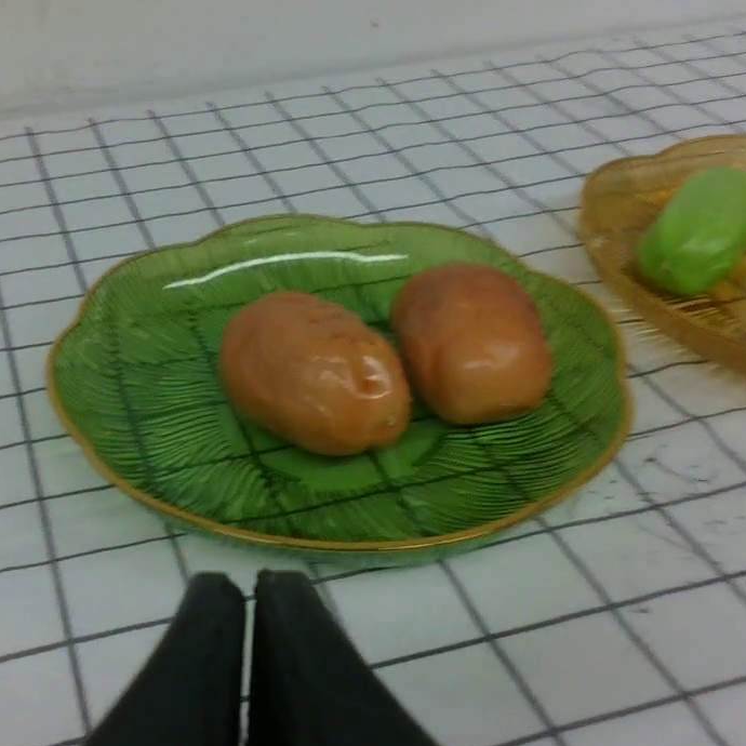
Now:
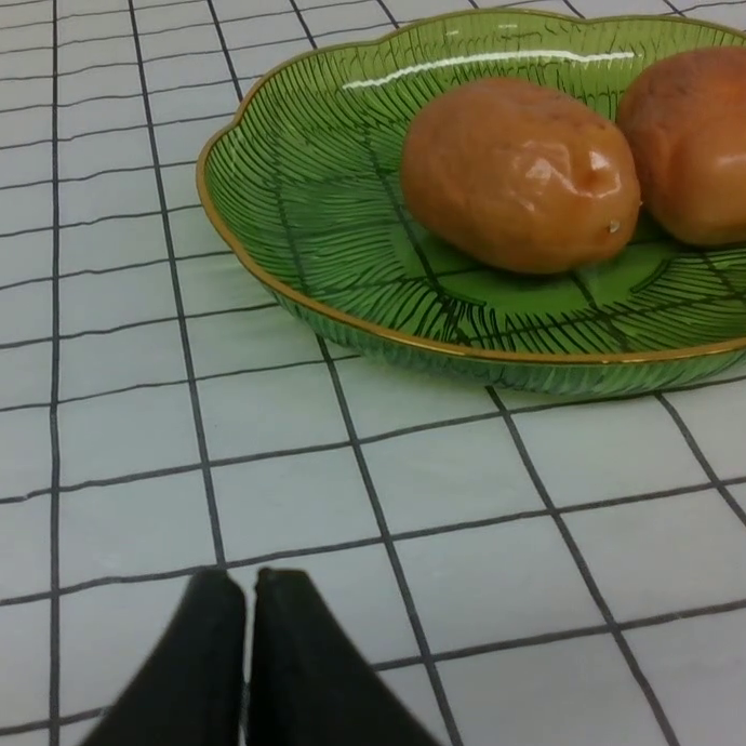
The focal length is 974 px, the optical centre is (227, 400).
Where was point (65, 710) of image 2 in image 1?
out of view
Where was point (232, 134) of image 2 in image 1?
[75, 331]
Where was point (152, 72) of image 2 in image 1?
[0, 254]
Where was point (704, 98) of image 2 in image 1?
[455, 314]
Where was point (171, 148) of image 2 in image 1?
[22, 331]
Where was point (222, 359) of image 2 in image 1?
[80, 538]
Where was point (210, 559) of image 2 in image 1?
[78, 730]
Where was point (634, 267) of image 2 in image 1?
[416, 441]
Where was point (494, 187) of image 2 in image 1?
[298, 391]
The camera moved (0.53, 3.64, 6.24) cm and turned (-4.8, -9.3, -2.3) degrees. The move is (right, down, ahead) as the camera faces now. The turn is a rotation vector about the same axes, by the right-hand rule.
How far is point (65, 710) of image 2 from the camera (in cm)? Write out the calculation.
In image 1: out of view, so can't triangulate
Depth ~ 25.0 cm
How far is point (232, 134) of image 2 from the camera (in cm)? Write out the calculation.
In image 1: (75, 331)
Lens distortion: small
Corrected for the turn = (75, 331) rotated by (4.8, 9.3, 2.3) degrees = (238, 247)
Disparity in y = 247 - 134 = 113 px
Pixels from centre = 247 - 400 = -153 px
Depth = (focal length * move down - pixels from centre * move ahead) / disparity = (974 * 3.64 - (-153) * 6.24) / 113 = (3545.36 - (-954.72)) / 113 = 4500.08 / 113 = 39.8 cm
